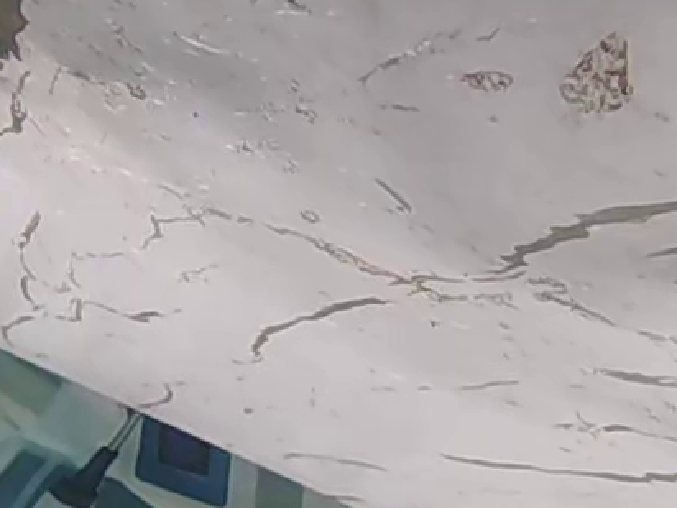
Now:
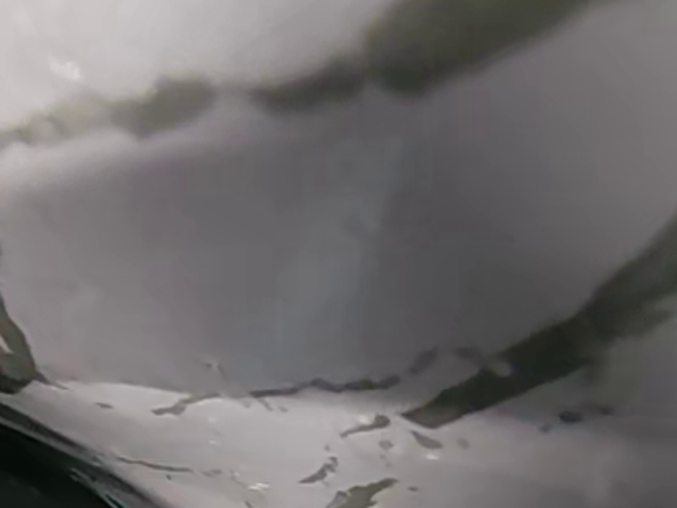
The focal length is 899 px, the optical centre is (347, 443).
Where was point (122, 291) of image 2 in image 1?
out of view
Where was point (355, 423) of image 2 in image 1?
out of view
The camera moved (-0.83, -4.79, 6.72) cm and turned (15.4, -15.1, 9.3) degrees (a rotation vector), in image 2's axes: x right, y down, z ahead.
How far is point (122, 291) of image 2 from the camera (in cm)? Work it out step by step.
Same point in image 1: out of view, so can't triangulate
Depth by eye ≈ 6.7 cm
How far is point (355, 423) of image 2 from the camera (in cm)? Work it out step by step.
Same point in image 1: out of view, so can't triangulate
Depth by eye ≈ 7.0 cm
